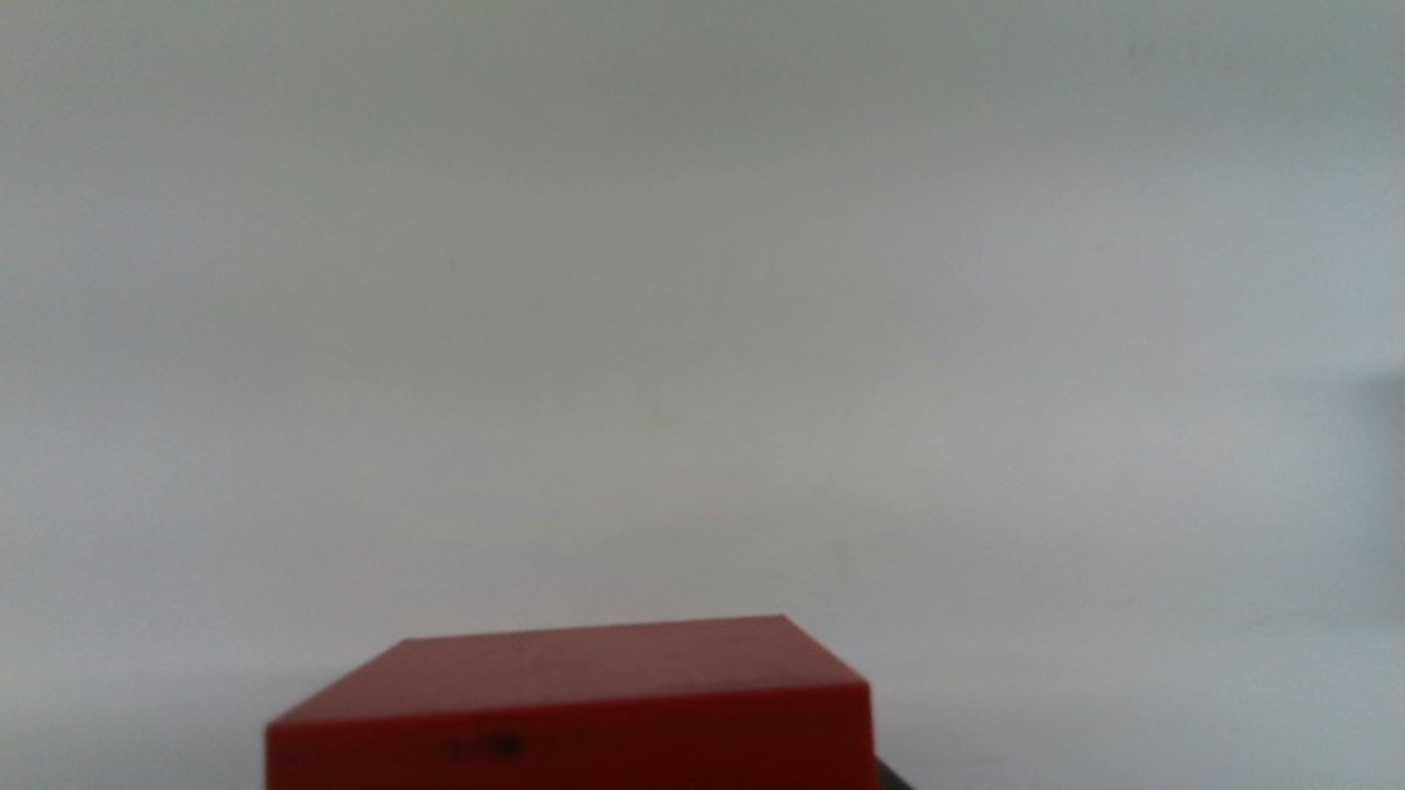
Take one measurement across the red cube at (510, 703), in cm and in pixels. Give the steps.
Real size ≈ 5.6 cm
Opposite edges: (301, 703), (870, 703)
Size in pixels = 870 - 301 = 569 px
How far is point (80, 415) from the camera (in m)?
0.152
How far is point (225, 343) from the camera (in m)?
0.155
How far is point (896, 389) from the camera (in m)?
0.161
